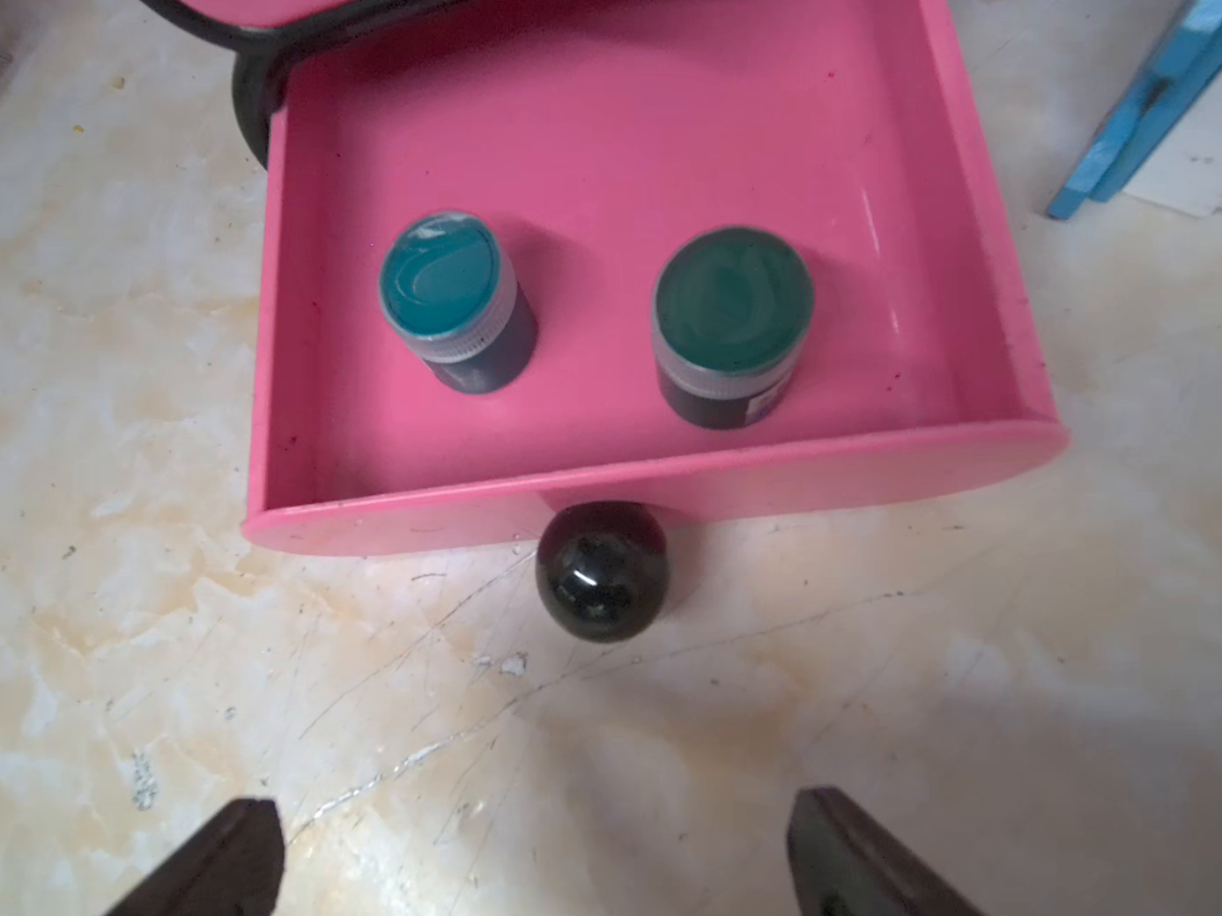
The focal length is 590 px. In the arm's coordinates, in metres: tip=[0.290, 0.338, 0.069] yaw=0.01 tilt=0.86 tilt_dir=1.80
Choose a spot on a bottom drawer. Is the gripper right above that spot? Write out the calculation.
Bottom drawer: pixel (773, 483)
Going straight down, the gripper lands at: (585, 811)
Offset right in the picture ~ 0.048 m
Offset up in the picture ~ 0.063 m
Picture right, in the arm's axes = (cos(yaw), sin(yaw)) = (cos(0.01), sin(0.01)) = (1.000, 0.010)
Picture up, in the arm's axes = (-sin(yaw), cos(yaw)) = (-0.010, 1.000)
Move = offset right * picture right + offset up * picture up = 0.048 * (1.000, 0.010) + 0.063 * (-0.010, 1.000) = (0.047, 0.063) m
New position = tip + move = (0.290, 0.338) + (0.047, 0.063) = (0.337, 0.401) m
Distance to move = sqrt(0.047**2 + 0.063**2) = 0.079 m
Lined up (within 0.02 m)? 0.079 >= 0.02, so no
